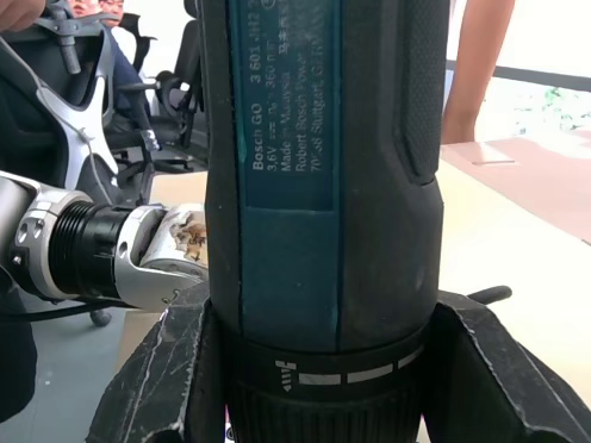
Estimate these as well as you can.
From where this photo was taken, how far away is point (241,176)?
6.5 centimetres.
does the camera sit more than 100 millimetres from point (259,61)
No.
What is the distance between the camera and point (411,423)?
8.2 centimetres.
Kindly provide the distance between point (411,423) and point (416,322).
2.3 centimetres.
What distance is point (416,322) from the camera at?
7.2 centimetres.
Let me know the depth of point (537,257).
39.5 centimetres.
